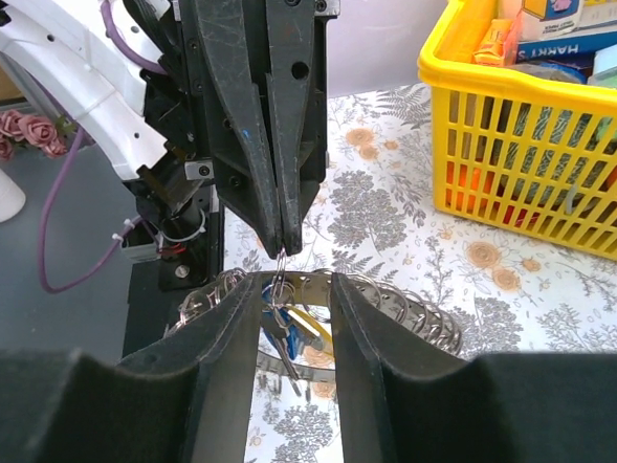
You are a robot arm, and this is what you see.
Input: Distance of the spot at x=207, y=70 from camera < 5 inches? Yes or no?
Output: no
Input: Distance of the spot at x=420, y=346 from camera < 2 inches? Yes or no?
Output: no
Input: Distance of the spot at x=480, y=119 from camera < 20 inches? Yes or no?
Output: yes
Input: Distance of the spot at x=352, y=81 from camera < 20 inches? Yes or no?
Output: no
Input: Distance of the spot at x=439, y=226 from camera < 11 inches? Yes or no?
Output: no
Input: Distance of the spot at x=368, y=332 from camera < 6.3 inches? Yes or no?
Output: yes
